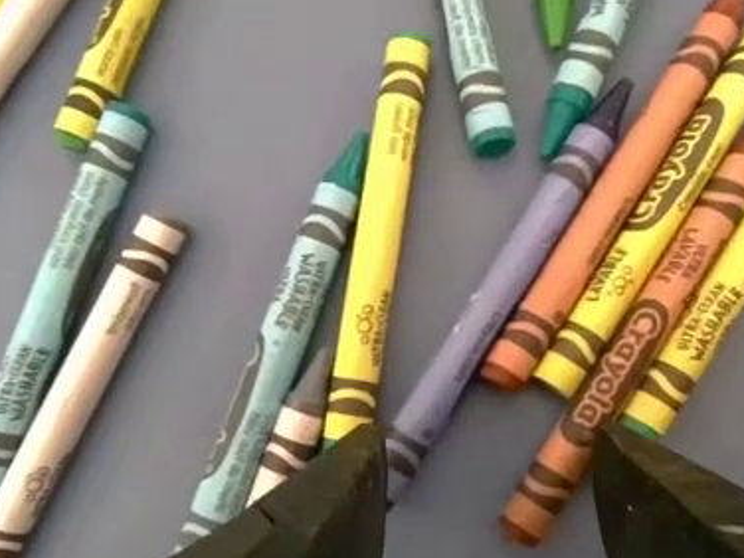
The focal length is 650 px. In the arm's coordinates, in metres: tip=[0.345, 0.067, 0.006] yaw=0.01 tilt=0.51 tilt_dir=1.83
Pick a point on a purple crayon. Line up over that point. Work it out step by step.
Purple crayon: pixel (497, 293)
Where the gripper would land: (498, 455)
Gap right in the picture ≈ 0.000 m
Gap up in the picture ≈ 0.029 m
Picture right, in the arm's axes = (cos(yaw), sin(yaw)) = (cos(0.01), sin(0.01)) = (1.000, 0.010)
Picture up, in the arm's axes = (-sin(yaw), cos(yaw)) = (-0.010, 1.000)
Move = gap right · picture right + gap up · picture up = 0.000 · (1.000, 0.010) + 0.029 · (-0.010, 1.000) = (0.000, 0.029) m
New position = tip + move = (0.345, 0.067) + (0.000, 0.029) = (0.345, 0.096) m
Distance to move = √(0.000² + 0.029²) = 0.029 m
Lined up to begin with (within 0.02 m)? 0.029 ≥ 0.02, so no
